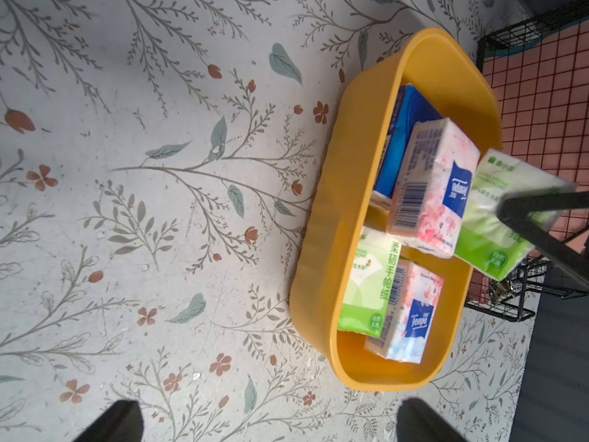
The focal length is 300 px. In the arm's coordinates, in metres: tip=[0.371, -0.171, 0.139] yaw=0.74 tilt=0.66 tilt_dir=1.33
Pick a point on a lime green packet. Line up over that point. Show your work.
Lime green packet: at (487, 225)
Spot straight below the gripper: (162, 306)
Gap right in the picture: about 0.200 m
Gap up in the picture: about 0.047 m
Picture right, in the arm's axes = (cos(yaw), sin(yaw)) = (cos(0.74), sin(0.74)) = (0.738, 0.674)
Picture up, in the arm's axes = (-sin(yaw), cos(yaw)) = (-0.674, 0.738)
Move = gap right * picture right + gap up * picture up = 0.200 * (0.738, 0.674) + 0.047 * (-0.674, 0.738) = (0.116, 0.169) m
Target = tip + move = (0.371, -0.171) + (0.116, 0.169) = (0.487, -0.002) m
Length of the move = sqrt(0.116^2 + 0.169^2) = 0.205 m
Lined up to begin with (within 0.02 m)? 0.205 >= 0.02, so no
